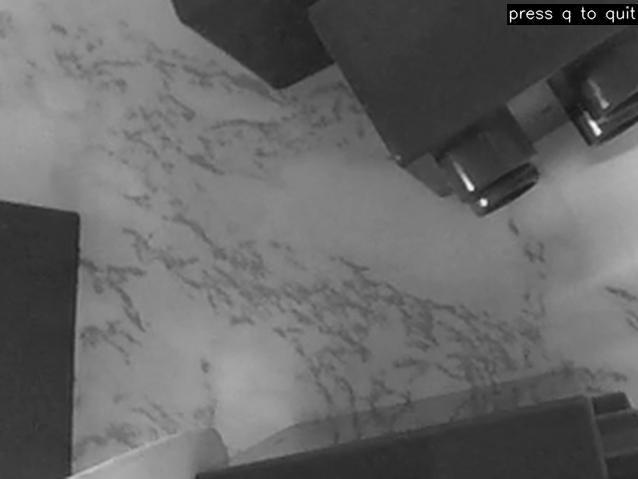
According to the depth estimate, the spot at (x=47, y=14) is 131 millimetres from the camera.
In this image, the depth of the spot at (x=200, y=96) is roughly 124 millimetres.
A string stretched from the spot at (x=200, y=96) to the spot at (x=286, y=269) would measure 27 millimetres.
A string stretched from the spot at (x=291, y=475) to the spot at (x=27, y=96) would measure 75 millimetres.
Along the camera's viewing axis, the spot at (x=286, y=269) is 119 millimetres out.
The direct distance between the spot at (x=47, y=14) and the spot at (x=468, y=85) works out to 75 millimetres.
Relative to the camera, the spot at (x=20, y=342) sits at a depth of 114 millimetres.
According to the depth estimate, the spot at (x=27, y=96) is 131 millimetres from the camera.
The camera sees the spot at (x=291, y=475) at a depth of 83 millimetres.
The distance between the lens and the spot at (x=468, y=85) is 83 millimetres.
